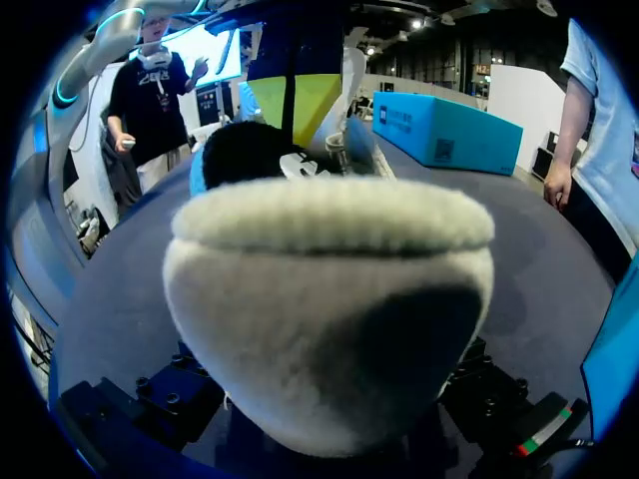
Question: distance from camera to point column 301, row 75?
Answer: 6.8cm

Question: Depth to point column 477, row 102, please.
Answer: 416.4cm

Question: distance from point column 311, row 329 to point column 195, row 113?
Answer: 544.0cm

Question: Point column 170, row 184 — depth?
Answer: 36.2cm

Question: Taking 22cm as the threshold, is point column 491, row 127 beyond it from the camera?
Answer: yes

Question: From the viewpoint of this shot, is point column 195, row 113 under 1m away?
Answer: no

